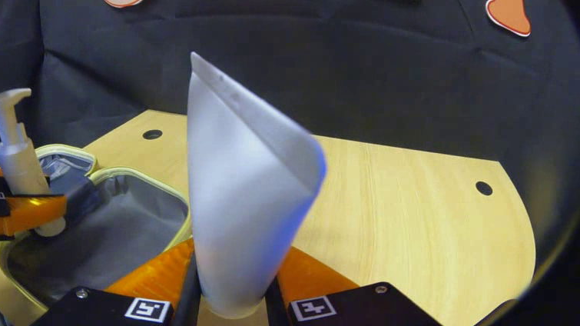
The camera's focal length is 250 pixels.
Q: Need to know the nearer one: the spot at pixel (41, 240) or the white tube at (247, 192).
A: The white tube at (247, 192).
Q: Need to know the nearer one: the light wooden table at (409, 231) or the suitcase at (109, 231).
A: The suitcase.
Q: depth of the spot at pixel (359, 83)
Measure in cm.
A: 46.9cm.
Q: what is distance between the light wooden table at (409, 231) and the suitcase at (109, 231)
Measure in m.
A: 0.481m.
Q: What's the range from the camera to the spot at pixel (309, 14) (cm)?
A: 37.4cm.
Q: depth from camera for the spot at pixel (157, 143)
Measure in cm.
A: 52.7cm.
